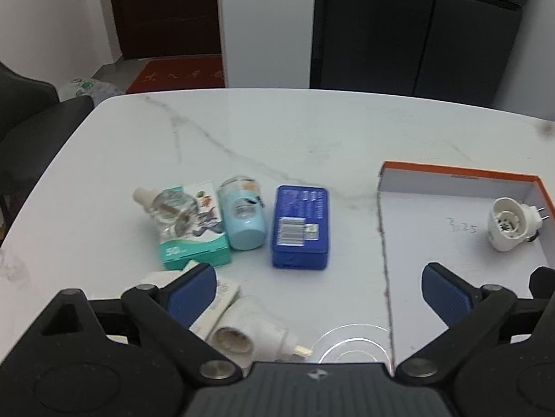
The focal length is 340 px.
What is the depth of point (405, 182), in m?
0.415
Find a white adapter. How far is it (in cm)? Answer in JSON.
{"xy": [514, 222], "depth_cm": 35.0}
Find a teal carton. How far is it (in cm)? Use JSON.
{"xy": [202, 243], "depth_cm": 32.6}
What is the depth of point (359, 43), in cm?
126.2
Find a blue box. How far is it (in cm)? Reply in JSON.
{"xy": [299, 240], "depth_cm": 33.6}
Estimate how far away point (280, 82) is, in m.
1.365
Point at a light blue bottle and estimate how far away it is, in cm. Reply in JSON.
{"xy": [241, 203], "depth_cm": 34.7}
